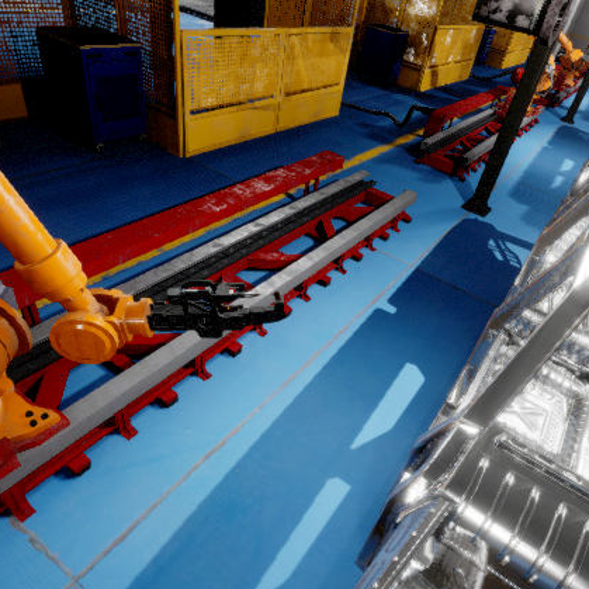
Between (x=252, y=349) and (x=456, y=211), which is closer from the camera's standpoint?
(x=252, y=349)

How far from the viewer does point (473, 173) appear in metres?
7.59

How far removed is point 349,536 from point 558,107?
1498 cm

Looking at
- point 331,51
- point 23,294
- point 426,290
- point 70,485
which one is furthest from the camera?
point 331,51

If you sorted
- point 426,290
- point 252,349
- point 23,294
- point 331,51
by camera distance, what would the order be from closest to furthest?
point 23,294
point 252,349
point 426,290
point 331,51

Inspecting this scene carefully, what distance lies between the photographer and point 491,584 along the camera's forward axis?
141cm

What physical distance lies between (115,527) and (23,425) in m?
0.72

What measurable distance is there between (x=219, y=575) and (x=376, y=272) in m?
3.23

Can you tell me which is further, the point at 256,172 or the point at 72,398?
the point at 256,172

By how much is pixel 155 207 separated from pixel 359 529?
13.1 ft

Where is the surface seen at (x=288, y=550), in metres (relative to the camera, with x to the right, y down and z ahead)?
(-0.02, 1.41, 2.42)

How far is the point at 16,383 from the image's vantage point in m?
2.84

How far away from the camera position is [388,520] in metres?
1.61

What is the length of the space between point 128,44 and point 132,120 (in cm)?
88

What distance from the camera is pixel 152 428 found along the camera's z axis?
294 centimetres

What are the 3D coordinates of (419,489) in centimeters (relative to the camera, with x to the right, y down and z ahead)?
(44, 68, 150)

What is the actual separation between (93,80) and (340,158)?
3.02 metres

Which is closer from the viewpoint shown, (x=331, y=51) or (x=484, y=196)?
(x=484, y=196)

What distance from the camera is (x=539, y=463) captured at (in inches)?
56.8

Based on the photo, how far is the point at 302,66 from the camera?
757 cm

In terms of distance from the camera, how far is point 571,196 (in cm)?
323

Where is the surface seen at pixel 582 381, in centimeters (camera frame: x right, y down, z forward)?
(217, 66, 318)

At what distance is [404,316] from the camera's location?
419 centimetres
